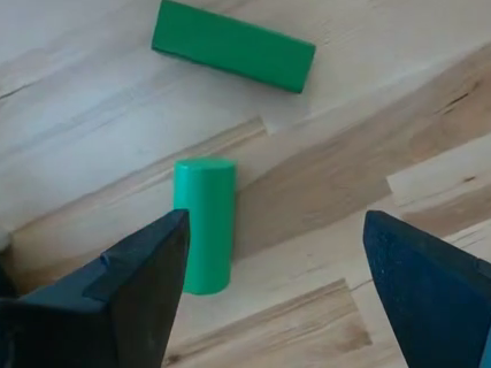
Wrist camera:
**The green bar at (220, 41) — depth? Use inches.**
I'd say 6.8 inches.

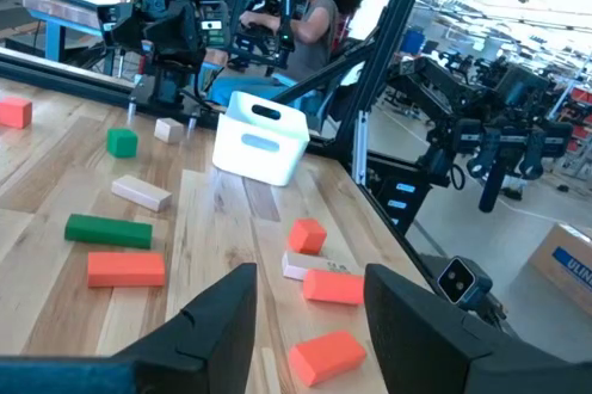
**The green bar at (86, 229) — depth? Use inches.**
I'd say 13.9 inches.

